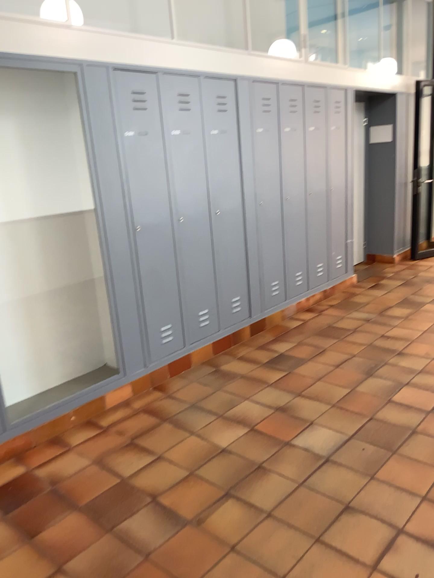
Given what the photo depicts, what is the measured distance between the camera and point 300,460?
8.36 feet

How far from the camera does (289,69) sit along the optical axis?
4.38 metres

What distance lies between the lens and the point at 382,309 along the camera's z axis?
4.78 meters

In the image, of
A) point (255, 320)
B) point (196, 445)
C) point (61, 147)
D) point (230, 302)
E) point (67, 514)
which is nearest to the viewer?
point (67, 514)

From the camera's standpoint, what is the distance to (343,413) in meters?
2.97

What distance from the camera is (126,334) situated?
326 centimetres

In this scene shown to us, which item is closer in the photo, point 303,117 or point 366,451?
point 366,451

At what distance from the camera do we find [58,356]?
11.1ft

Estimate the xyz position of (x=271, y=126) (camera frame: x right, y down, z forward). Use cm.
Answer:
(49, -140, 430)

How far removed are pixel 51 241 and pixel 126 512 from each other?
182 centimetres

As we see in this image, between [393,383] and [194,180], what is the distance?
2039 mm

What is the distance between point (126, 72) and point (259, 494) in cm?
260

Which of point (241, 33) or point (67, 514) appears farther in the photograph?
point (241, 33)

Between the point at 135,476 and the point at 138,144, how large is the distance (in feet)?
6.77

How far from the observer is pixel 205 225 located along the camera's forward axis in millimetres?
3797

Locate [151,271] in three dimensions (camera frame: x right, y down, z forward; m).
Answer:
(-0.46, -0.08, 3.43)

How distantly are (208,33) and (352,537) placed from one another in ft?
13.0

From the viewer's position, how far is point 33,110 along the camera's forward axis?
3023 millimetres

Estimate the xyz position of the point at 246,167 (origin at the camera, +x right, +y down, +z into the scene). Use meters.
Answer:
(0.26, -0.98, 4.09)

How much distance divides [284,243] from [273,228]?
0.85 feet

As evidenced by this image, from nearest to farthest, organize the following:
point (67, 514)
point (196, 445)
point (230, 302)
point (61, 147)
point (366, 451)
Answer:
point (67, 514) < point (366, 451) < point (196, 445) < point (61, 147) < point (230, 302)

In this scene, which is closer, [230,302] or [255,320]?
[230,302]

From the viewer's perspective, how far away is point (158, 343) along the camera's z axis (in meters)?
3.56
